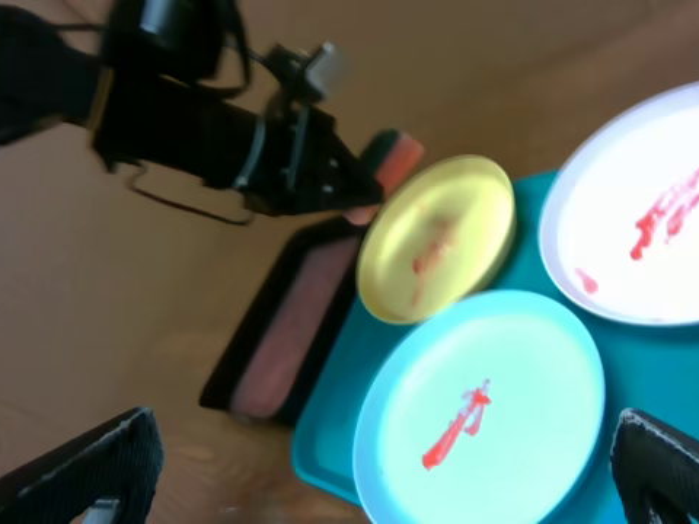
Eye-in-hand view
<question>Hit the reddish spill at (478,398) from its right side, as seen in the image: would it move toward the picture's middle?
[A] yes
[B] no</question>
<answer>A</answer>
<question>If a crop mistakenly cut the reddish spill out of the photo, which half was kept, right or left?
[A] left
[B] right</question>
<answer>A</answer>
